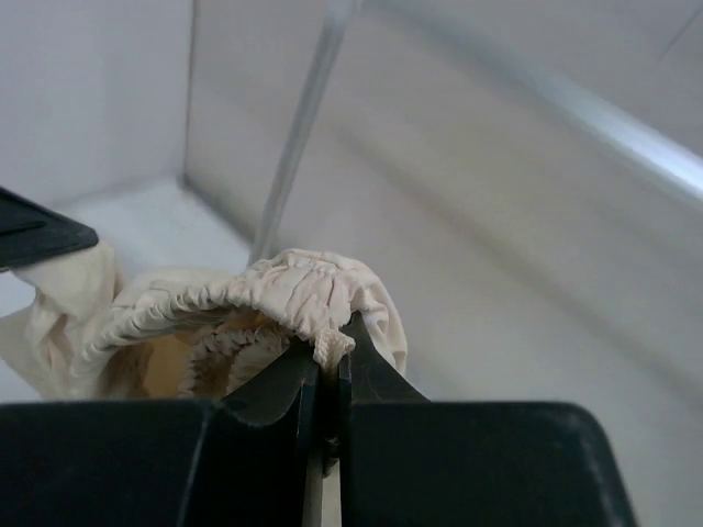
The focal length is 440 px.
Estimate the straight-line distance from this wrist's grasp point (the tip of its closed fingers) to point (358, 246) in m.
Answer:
0.573

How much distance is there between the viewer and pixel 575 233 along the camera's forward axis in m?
0.516

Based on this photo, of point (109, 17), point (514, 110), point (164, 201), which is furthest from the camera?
point (164, 201)

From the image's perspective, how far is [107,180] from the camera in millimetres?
785

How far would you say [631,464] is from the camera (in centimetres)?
59.5

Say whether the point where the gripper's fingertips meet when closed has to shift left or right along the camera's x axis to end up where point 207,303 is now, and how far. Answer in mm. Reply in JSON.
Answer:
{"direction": "left", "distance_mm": 39}

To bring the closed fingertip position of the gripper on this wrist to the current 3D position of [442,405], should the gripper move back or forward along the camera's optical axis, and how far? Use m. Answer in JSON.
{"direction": "back", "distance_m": 0.116}

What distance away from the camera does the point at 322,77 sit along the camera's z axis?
0.403m

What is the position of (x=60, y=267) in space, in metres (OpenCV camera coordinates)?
(-0.202, 0.001, 0.297)

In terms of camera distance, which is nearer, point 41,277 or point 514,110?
point 41,277

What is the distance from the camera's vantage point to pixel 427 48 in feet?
1.731

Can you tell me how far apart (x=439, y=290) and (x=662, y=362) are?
11.51 inches

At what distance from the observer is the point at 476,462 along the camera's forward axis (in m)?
0.031

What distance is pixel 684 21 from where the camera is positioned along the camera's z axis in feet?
1.279

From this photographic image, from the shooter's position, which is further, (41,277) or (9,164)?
(9,164)

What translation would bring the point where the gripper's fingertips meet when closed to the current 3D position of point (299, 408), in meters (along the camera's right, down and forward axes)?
(-0.004, 0.005, -0.074)

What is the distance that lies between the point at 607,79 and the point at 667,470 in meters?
0.503

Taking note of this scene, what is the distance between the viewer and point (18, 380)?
1.728 ft

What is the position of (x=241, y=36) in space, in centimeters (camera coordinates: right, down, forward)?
(-17.7, -36.2, 67.8)

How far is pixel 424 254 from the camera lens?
0.651 metres

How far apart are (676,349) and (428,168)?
37.0 centimetres

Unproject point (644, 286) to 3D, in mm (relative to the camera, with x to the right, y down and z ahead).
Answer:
(335, 22, 495)

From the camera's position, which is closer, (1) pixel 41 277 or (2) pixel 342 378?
(2) pixel 342 378

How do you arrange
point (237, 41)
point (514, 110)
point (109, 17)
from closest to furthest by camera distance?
point (514, 110), point (109, 17), point (237, 41)

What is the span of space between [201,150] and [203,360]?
77.7cm

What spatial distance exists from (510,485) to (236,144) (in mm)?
820

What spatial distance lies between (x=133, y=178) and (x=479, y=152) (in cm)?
64.6
